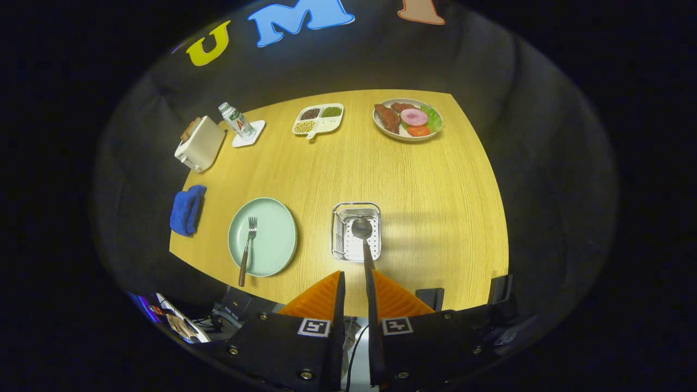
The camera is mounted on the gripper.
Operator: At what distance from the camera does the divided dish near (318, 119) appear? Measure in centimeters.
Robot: 50.6 centimeters
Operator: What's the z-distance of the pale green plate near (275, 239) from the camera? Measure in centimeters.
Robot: 37.5 centimeters
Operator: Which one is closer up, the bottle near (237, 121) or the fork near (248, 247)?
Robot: the fork
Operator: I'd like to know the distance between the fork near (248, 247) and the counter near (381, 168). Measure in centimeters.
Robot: 38.6 centimeters
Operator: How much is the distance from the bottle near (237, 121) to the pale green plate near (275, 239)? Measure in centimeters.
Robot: 48.0 centimeters
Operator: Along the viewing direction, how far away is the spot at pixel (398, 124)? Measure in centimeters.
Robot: 43.5 centimeters
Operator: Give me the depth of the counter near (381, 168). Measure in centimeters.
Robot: 41.1 centimeters
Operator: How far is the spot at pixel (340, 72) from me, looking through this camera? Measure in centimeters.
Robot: 47.7 centimeters
